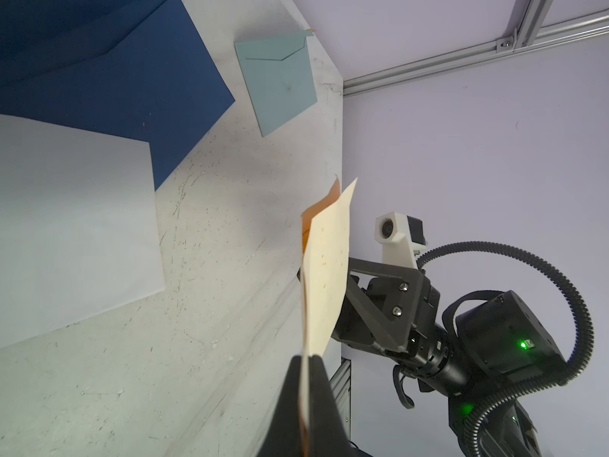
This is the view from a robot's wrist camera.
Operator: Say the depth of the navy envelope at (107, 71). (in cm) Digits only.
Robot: 19.9
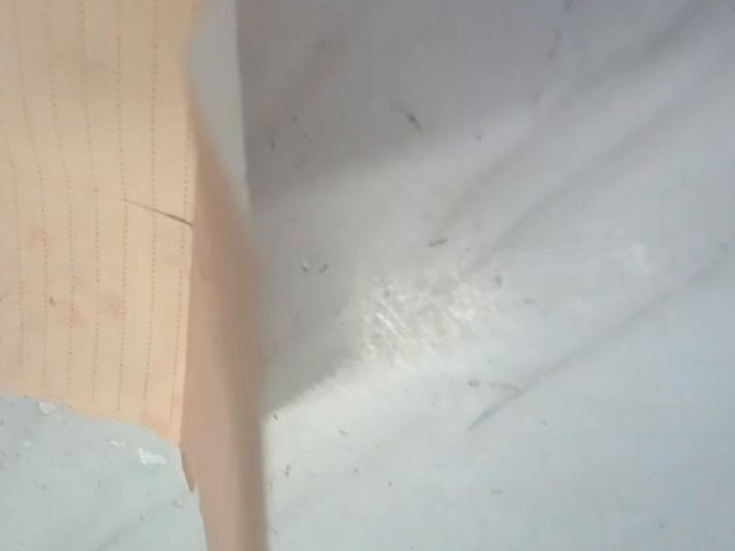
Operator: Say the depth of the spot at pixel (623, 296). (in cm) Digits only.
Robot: 14.9
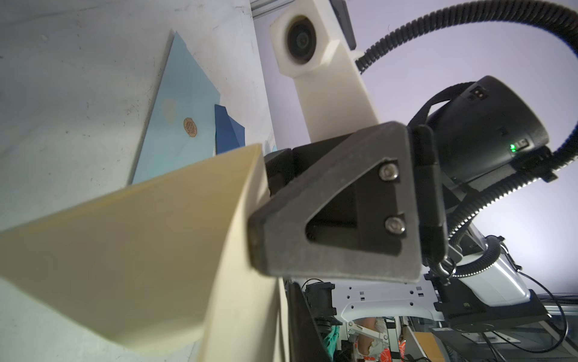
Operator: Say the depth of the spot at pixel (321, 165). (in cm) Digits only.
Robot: 7.2
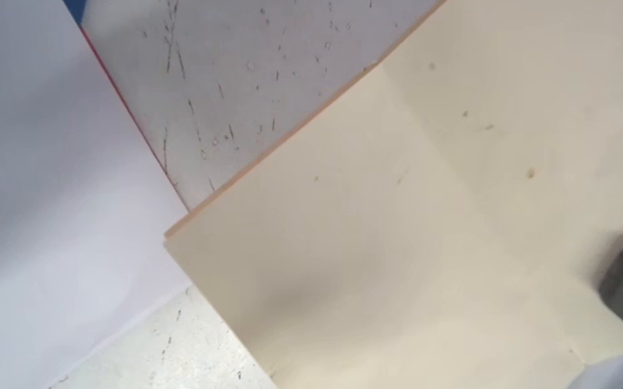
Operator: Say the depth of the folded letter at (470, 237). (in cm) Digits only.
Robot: 11.9
